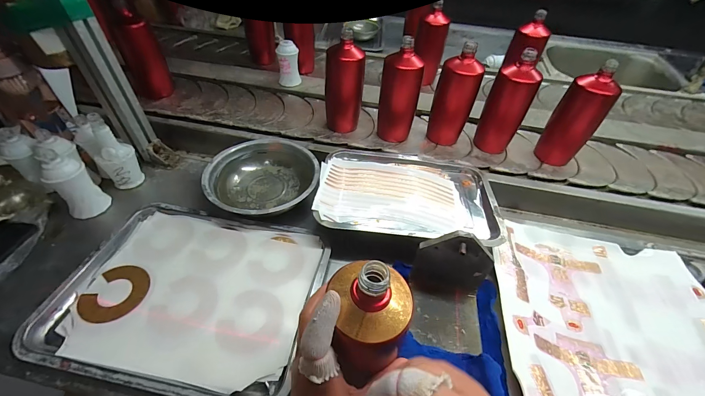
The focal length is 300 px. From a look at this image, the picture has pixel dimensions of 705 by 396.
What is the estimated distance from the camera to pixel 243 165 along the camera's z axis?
589 millimetres

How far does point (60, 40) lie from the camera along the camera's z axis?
1.530 feet

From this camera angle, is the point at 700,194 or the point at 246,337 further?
the point at 700,194

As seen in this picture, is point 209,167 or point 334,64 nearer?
point 209,167

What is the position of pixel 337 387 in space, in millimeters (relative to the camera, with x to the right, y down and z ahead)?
(-13, 168, 267)

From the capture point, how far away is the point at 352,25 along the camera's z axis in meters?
1.181

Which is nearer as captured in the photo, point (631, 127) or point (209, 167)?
point (209, 167)

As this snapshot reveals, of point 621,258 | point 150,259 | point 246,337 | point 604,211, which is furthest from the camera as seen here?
point 604,211

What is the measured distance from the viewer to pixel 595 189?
60.4 centimetres

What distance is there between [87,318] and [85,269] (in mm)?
80

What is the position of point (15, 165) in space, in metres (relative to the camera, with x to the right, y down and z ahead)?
(-0.576, -0.055, 0.516)

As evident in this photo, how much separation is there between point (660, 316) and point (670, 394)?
120 mm

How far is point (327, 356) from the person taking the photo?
0.789 feet

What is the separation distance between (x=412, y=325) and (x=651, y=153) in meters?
0.743

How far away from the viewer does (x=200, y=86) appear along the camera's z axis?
81.8cm

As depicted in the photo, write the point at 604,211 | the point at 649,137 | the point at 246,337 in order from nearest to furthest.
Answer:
the point at 246,337 → the point at 604,211 → the point at 649,137

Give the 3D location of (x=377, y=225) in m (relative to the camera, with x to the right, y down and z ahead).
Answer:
(0.039, 0.043, 0.470)

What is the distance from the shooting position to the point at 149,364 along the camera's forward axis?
0.352m

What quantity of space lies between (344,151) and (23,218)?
549mm

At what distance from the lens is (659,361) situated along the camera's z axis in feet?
1.304

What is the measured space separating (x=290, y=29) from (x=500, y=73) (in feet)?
1.891

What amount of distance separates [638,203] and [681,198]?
0.093 metres

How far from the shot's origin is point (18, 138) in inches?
20.31
